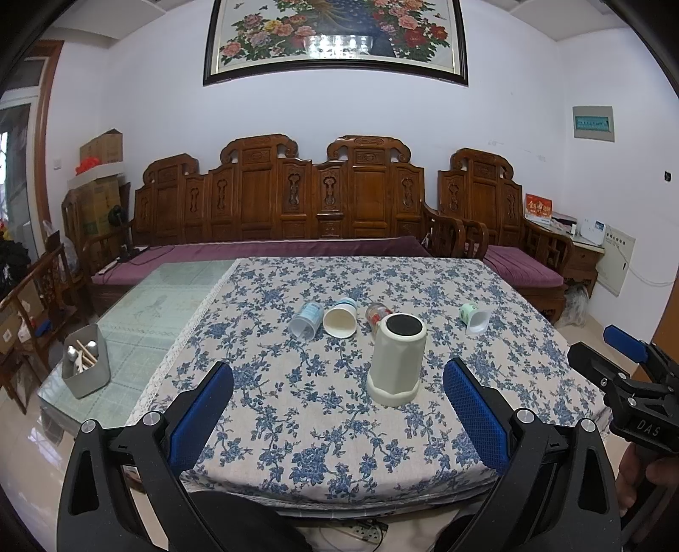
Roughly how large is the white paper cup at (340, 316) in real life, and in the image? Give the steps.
Physical span ≈ 8.2 cm
Opposite edges: (340, 299), (340, 338)
Span in pixels = 338 − 299 = 39 px
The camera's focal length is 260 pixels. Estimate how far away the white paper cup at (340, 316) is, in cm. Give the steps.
Depth = focal length × physical span ÷ span in pixels = 260 × 8.2 ÷ 39 = 54.7 cm
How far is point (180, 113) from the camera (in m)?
1.304
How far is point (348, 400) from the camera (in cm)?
40.3
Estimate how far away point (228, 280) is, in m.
0.789
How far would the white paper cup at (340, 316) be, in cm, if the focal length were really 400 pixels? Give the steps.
Depth = focal length × physical span ÷ span in pixels = 400 × 8.2 ÷ 39 = 84.1 cm
